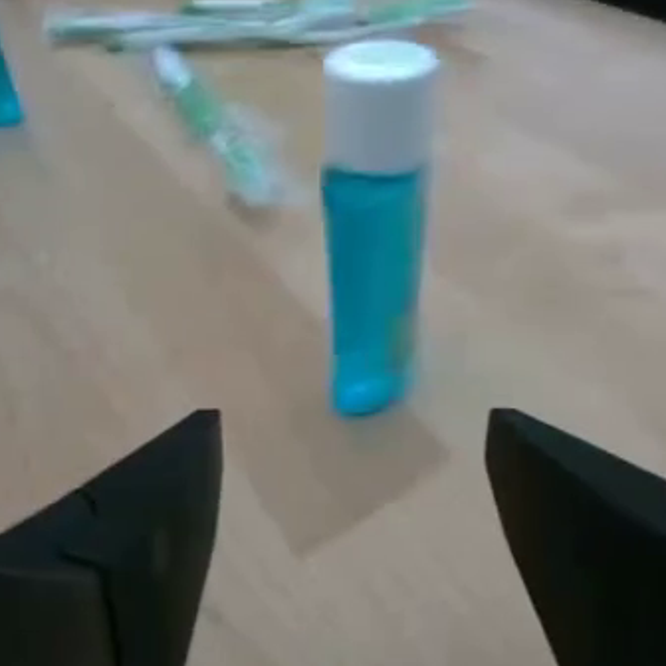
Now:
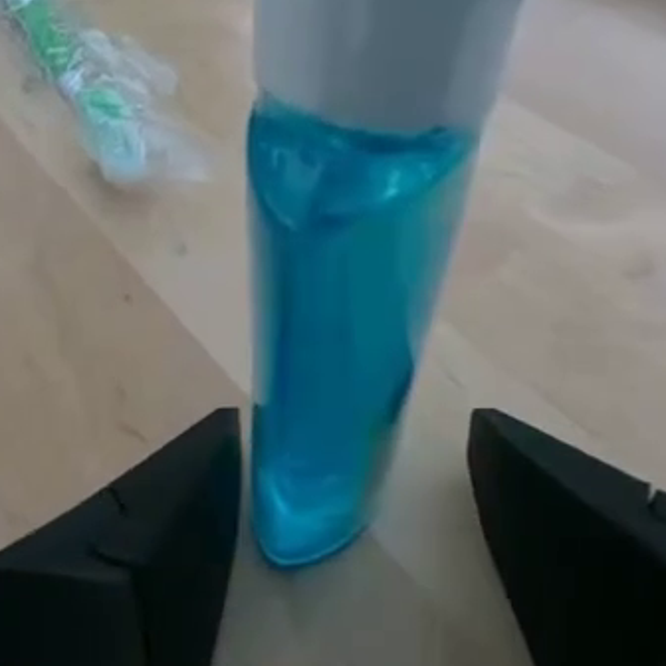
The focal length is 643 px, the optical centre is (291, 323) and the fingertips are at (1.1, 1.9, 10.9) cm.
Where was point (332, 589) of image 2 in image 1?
[378, 431]
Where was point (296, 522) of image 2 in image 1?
[353, 389]
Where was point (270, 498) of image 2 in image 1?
[339, 378]
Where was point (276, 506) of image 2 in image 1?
[342, 382]
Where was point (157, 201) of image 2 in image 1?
[278, 216]
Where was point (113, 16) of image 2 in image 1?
[241, 90]
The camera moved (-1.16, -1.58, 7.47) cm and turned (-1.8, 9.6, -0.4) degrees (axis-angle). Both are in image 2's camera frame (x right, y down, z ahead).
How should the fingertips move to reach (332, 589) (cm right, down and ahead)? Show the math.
In image 1: (378, 431)
Lens distortion: small
Without the rotation = (378, 431) rotated by (1.8, -9.6, 0.4) degrees = (269, 410)
Shift in y = 410 - 589 = -179 px
Pixels from centre = 410 - 323 = 87 px
Depth = (focal length × move down - pixels from centre × move ahead) / shift = (643 × (-1.58) - 87 × 7.47) / (-179) = (-1015.94 - 649.89) / (-179) = -1665.83 / (-179) = 9.3 cm
Right of the camera = (x - centre x) × depth / focal length = (332 - 291) × 9.3 / 643 = 0.6 cm
Down from the camera = (y - centre y) × depth / focal length = (589 - 323) × 9.3 / 643 = 3.8 cm
Offset = (right, down, depth) - fingertips = (0.6, 3.8, 9.3) - (1.1, 1.9, 10.9) = (-0.5, 1.9, -1.6) cm
Between the fingers? maybe
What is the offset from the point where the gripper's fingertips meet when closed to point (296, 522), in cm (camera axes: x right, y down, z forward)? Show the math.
In image 1: (353, 389)
Lens distortion: small
Without the rotation = (353, 389) rotated by (1.8, -9.6, 0.4) degrees = (245, 369)
Shift in y = 369 - 522 = -153 px
Pixels from centre = 369 - 323 = 46 px
Depth = (focal length × move down - pixels from centre × move ahead) / shift = (643 × (-1.58) - 46 × 7.47) / (-153) = (-1015.94 - 343.62) / (-153) = -1359.56 / (-153) = 8.9 cm
Right of the camera = (x - centre x) × depth / focal length = (296 - 291) × 8.9 / 643 = 0.1 cm
Down from the camera = (y - centre y) × depth / focal length = (522 - 323) × 8.9 / 643 = 2.8 cm
Offset = (right, down, depth) - fingertips = (0.1, 2.8, 8.9) - (1.1, 1.9, 10.9) = (-1.0, 0.9, -2.0) cm
Between the fingers? yes
